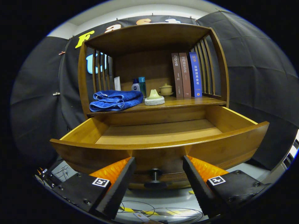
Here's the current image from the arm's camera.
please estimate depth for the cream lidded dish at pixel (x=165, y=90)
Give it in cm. Estimated at 53.7 cm.
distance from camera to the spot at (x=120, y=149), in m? I'd estimate 0.126 m.
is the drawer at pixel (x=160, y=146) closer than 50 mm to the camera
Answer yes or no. No
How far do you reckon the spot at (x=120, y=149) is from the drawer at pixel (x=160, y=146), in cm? It's about 5.3 cm.
